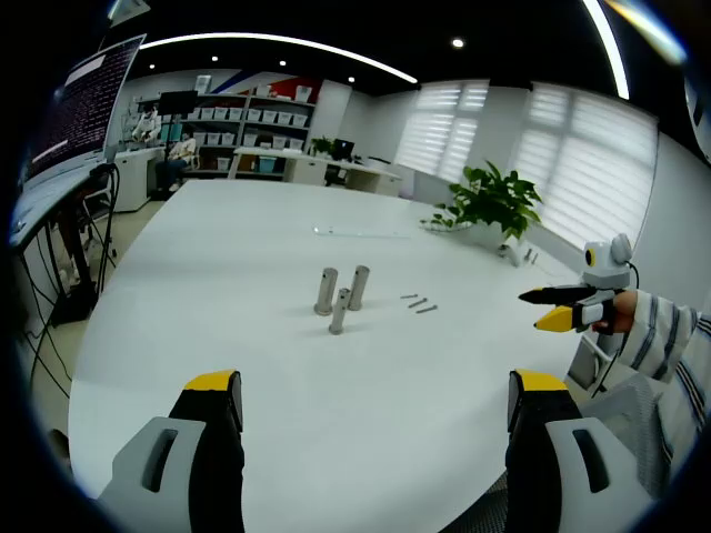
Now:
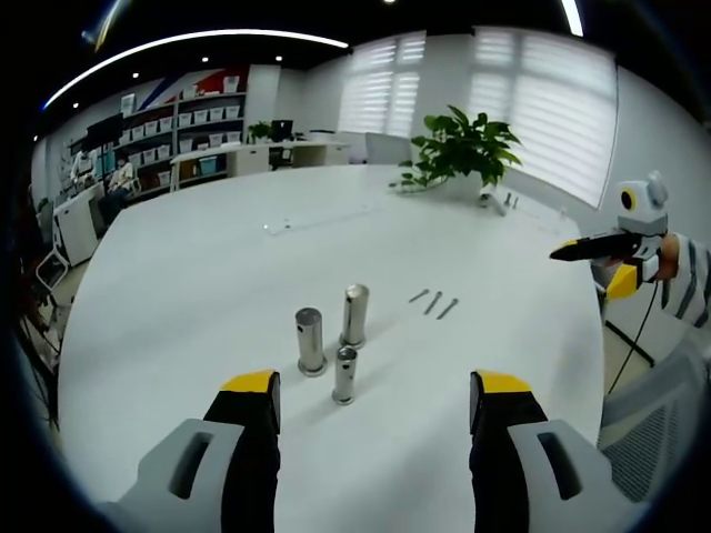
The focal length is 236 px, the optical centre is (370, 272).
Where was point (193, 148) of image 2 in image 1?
[256, 144]
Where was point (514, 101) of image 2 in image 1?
[559, 162]
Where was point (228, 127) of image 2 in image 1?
[292, 133]
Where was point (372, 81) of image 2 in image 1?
[434, 121]
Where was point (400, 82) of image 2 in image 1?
[459, 127]
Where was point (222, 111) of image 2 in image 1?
[290, 117]
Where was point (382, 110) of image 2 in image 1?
[438, 152]
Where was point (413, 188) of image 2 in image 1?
[440, 227]
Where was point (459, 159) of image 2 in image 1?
[484, 209]
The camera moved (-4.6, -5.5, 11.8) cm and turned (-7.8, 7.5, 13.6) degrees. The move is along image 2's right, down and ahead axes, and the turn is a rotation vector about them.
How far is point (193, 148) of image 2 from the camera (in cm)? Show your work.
Same point in image 1: (256, 144)
Lens distortion: too large to triangulate
Estimated depth ≈ 309.9 cm
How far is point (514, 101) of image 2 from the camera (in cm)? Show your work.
Same point in image 1: (559, 162)
Lens distortion: too large to triangulate
Estimated depth ≈ 156.7 cm
